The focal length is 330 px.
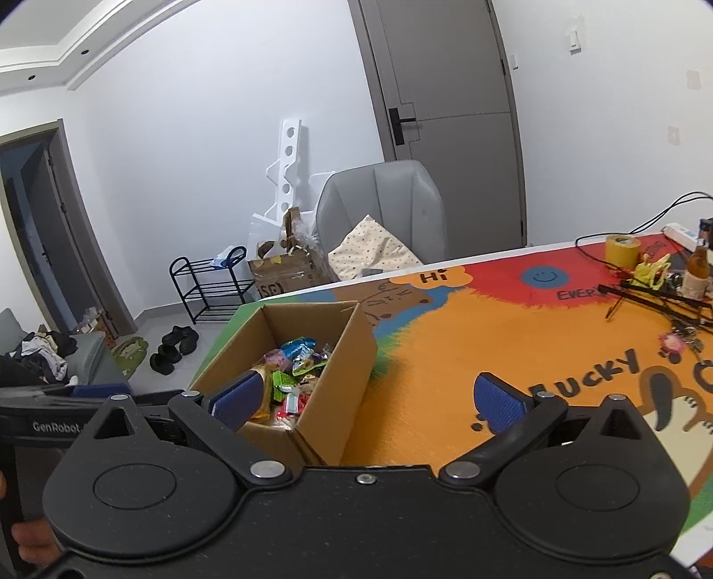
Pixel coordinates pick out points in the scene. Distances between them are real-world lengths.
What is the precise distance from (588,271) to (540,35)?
132.9 cm

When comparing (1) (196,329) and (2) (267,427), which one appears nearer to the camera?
(2) (267,427)

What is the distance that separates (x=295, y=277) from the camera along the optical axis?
6.305ft

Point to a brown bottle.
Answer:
(698, 271)

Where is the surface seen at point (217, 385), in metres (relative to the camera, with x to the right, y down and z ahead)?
(-0.175, 0.108, 0.354)

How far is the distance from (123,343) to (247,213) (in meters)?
1.614

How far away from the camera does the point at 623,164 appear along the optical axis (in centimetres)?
83.1

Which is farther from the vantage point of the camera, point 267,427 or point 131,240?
point 131,240

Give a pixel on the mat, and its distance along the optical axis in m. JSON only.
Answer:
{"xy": [468, 356], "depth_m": 0.425}

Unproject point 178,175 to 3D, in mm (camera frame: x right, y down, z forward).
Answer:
(-1310, -830, 1950)

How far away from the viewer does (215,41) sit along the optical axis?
1.513m

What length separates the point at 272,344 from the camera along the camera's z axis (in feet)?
1.548

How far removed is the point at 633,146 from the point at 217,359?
4.126 ft

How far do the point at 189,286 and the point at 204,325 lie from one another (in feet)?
1.188

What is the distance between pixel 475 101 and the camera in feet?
5.524

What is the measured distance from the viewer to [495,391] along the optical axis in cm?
10.8

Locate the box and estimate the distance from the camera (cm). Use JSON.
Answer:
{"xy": [338, 379], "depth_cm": 32.5}

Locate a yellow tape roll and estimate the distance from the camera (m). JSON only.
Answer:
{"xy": [621, 251], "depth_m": 0.484}

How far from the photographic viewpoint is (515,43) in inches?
51.68

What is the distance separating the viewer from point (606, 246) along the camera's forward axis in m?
0.525

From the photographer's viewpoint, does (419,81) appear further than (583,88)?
Yes
